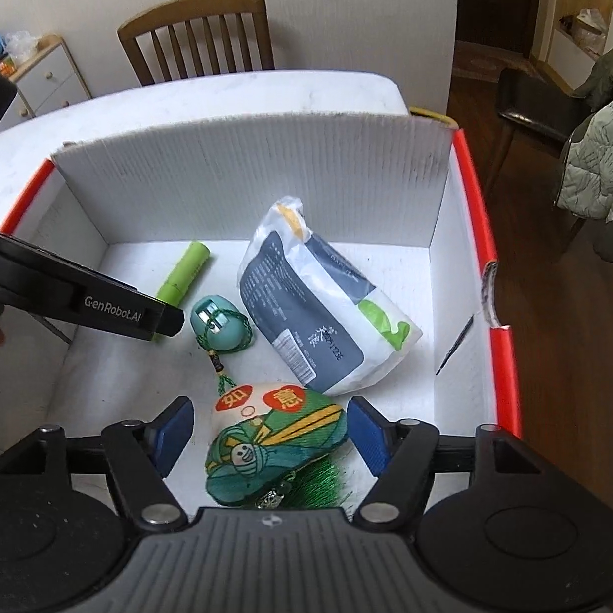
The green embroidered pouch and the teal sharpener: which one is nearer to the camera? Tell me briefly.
The green embroidered pouch is closest.
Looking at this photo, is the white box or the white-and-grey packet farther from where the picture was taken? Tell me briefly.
The white box is farther.
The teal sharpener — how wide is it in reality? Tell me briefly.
34 millimetres wide.
